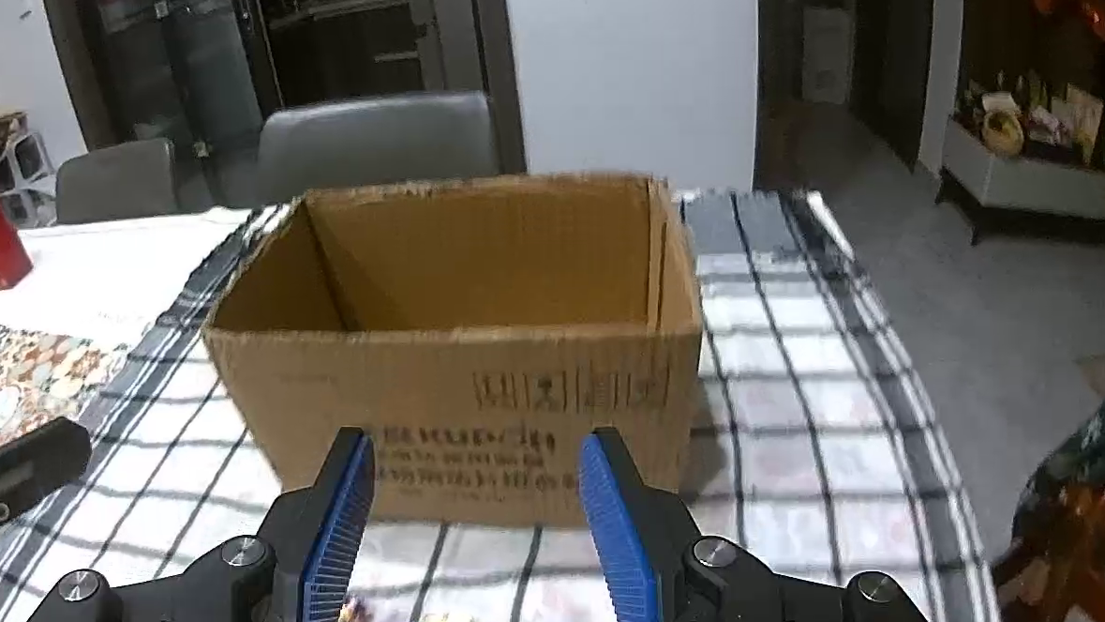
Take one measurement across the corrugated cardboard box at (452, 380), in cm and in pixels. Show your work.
True span: about 20.0 cm
Edge pixels: (452, 183), (452, 520)
Apparent span = 520 - 183 = 337 px
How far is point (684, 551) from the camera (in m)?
0.078
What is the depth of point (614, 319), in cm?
39.0
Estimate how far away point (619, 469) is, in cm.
10.1
